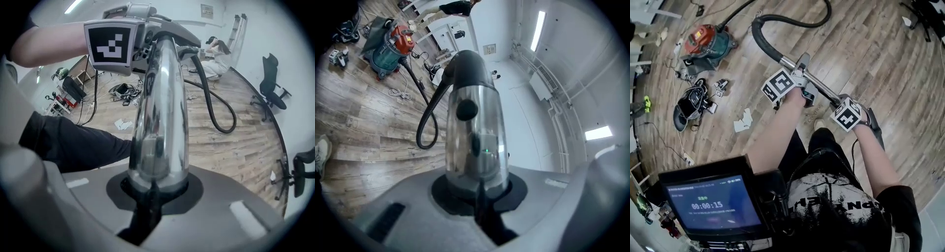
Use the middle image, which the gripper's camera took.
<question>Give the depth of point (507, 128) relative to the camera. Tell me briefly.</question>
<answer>217 centimetres, roughly.</answer>
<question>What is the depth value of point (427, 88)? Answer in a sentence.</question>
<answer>The camera is 114 centimetres from point (427, 88).</answer>
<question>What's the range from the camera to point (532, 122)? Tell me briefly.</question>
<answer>Roughly 205 centimetres from the viewpoint.</answer>
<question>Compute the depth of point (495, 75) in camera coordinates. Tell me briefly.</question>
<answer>Close to 250 centimetres.</answer>
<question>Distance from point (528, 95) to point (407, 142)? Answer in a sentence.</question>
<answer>The distance is about 333 centimetres.</answer>
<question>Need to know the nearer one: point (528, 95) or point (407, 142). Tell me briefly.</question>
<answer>Looks like point (407, 142).</answer>
